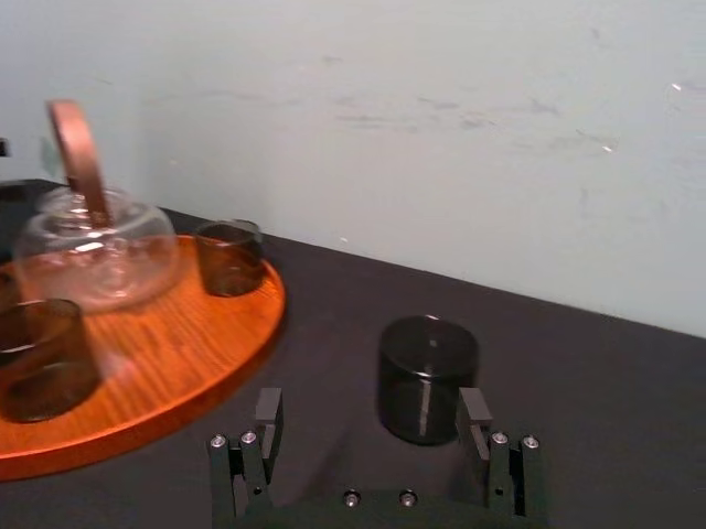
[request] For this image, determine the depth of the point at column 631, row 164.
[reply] It's roughly 36.9 cm from the lens.
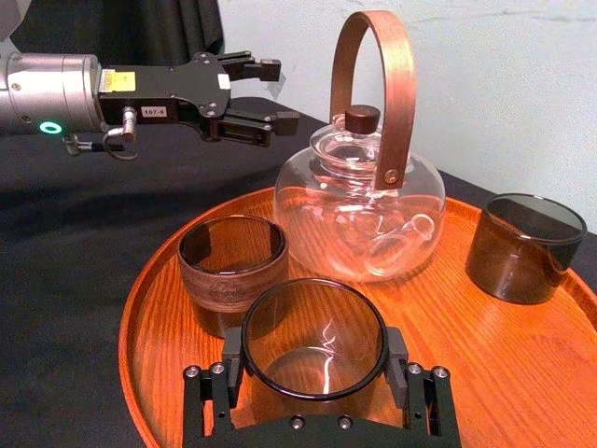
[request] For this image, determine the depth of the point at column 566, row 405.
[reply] It's roughly 20.6 cm from the lens.
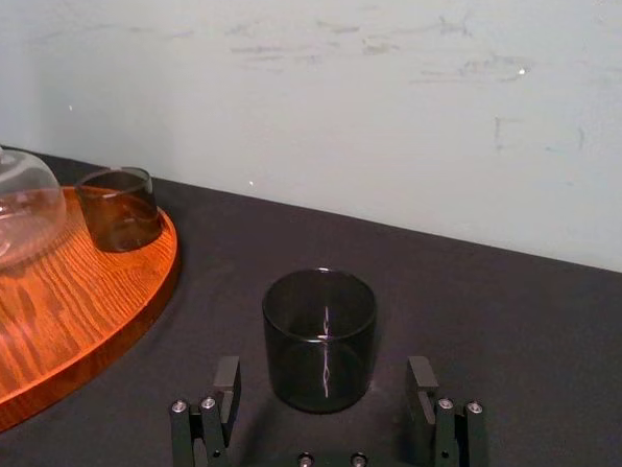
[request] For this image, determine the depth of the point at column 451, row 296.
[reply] It's roughly 32.5 cm from the lens.
